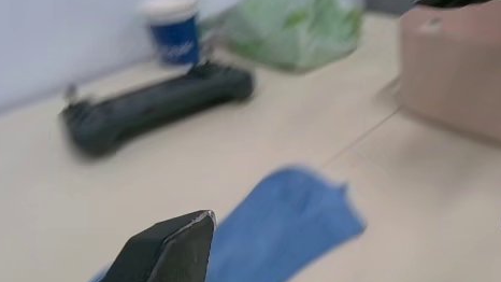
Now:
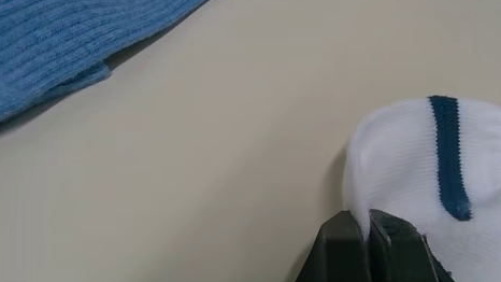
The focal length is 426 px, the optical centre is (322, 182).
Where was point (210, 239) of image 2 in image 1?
out of view
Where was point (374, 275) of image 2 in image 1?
out of view
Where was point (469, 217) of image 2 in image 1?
out of view
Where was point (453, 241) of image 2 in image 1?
out of view
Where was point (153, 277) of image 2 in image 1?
out of view
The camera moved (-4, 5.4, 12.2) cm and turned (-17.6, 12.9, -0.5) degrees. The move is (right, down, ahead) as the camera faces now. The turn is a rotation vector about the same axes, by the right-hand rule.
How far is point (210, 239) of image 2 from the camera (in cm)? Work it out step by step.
In image 1: out of view, so can't triangulate
Depth ~ 10.3 cm
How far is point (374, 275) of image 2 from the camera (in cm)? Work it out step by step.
In image 1: out of view, so can't triangulate
Depth ~ 7.5 cm
